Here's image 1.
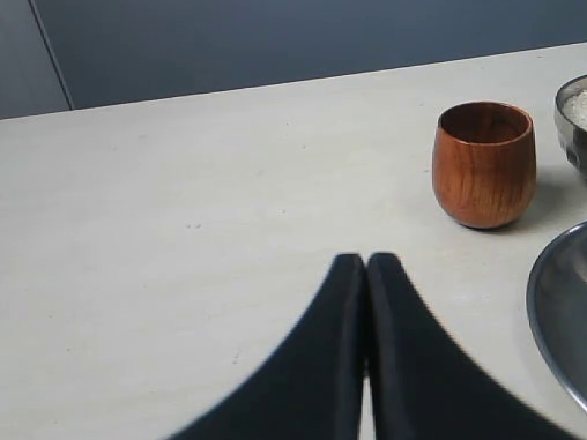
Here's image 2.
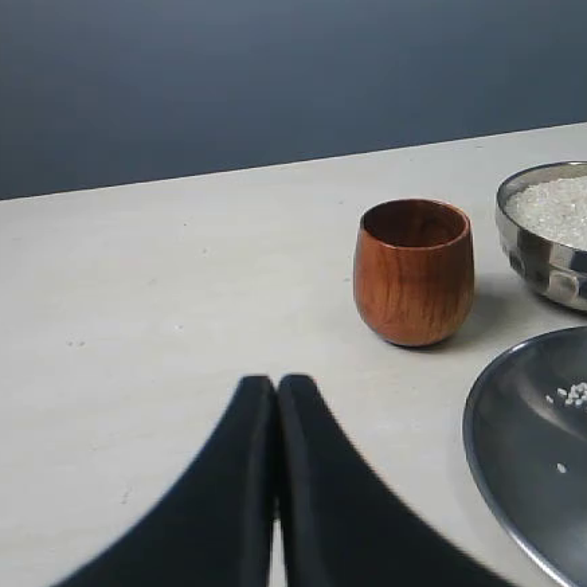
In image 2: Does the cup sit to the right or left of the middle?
right
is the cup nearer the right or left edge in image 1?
right
